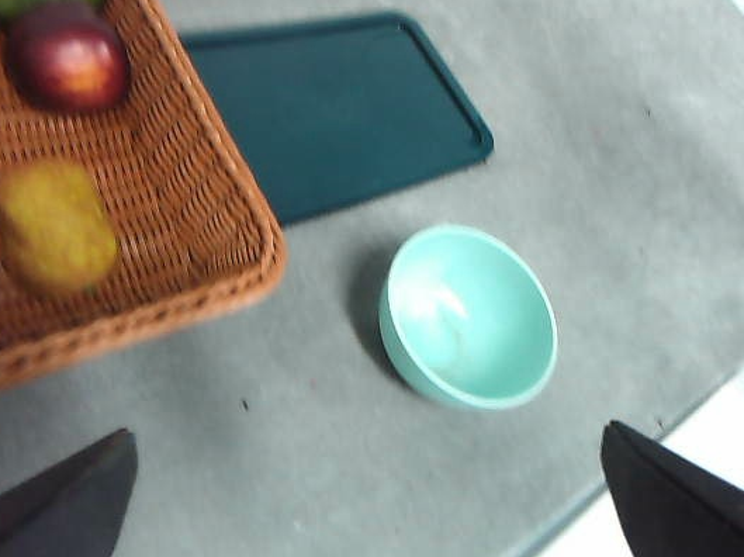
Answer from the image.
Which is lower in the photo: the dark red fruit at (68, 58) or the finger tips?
The finger tips are lower in the photo.
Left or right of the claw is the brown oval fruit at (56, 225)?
Easy: left.
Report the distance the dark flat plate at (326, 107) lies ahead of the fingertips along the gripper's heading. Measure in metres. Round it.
Roughly 0.41 m ahead of the tips.
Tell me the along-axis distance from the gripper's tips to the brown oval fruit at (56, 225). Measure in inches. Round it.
Around 8 in to go.
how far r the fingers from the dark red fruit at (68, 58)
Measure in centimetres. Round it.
That's about 32 cm.
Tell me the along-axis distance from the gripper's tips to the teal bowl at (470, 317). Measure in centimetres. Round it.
Approximately 32 cm.
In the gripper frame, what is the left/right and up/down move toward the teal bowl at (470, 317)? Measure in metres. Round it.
You'd move 0.07 m to the right and 0.11 m down.
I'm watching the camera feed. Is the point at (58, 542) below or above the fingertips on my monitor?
In the picture, the point at (58, 542) is below the fingertips.
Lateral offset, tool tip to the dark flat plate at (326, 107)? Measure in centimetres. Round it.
My estimate is 4 cm to the left.
